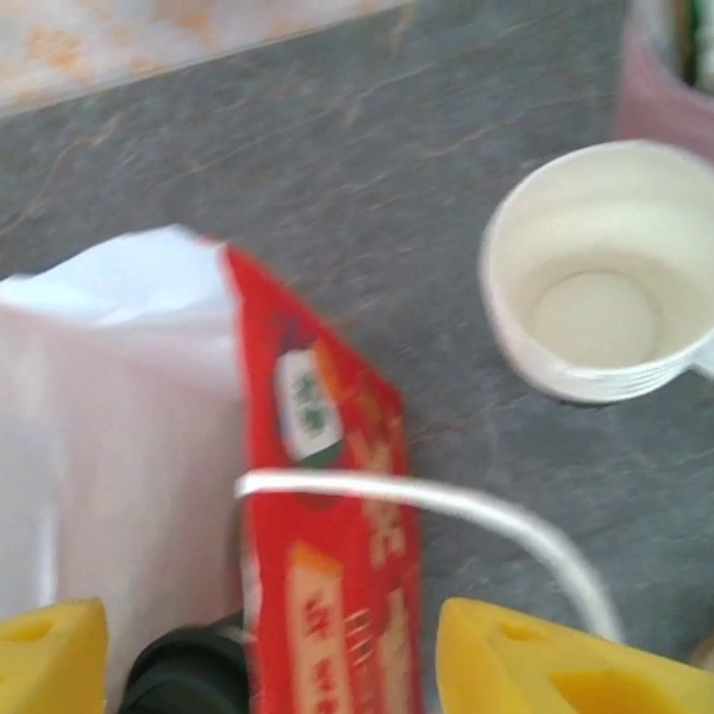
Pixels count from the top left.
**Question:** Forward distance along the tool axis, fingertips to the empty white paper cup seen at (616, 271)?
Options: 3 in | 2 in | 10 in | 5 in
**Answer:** 10 in

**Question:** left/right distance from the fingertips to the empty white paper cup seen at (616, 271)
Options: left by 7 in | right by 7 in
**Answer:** right by 7 in

